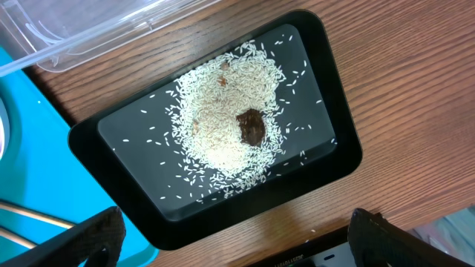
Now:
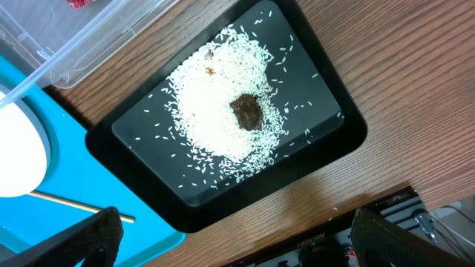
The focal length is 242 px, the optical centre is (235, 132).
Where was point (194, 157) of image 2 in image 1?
[186, 167]
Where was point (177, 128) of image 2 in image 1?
[174, 135]
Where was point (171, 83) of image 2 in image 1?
[178, 86]
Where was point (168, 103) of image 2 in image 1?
[171, 107]
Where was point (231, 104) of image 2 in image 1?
[237, 117]
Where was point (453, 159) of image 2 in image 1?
[415, 190]
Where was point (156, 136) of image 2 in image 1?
[148, 141]
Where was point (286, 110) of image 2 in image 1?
[287, 131]
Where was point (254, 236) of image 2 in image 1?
[230, 256]
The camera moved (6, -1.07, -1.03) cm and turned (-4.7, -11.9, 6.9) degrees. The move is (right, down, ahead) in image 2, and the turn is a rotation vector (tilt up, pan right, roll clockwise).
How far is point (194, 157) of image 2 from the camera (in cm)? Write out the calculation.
Match in image 1: (186, 167)
Lens distortion: small
Corrected for the turn = (186, 167) rotated by (4.7, 11.9, -6.9) degrees = (240, 149)
Disparity in x = 240 − 194 = 46 px
Pixels from centre = 240 − 235 = 5 px
Depth = (focal length × move right − pixels from centre × move ahead) / disparity = (242 × 6 − 5 × (-1.03)) / 46 = (1452 − (-5.15)) / 46 = 1457.15 / 46 = 31.7 cm
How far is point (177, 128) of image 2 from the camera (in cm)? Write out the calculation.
Match in image 1: (174, 135)
Lens distortion: small
Corrected for the turn = (174, 135) rotated by (4.7, 11.9, -6.9) degrees = (225, 119)
Disparity in x = 225 − 177 = 48 px
Pixels from centre = 225 − 235 = -10 px
Depth = (focal length × move right − pixels from centre × move ahead) / disparity = (242 × 6 − (-10) × (-1.03)) / 48 = (1452 − 10.3) / 48 = 1441.7 / 48 = 30.0 cm
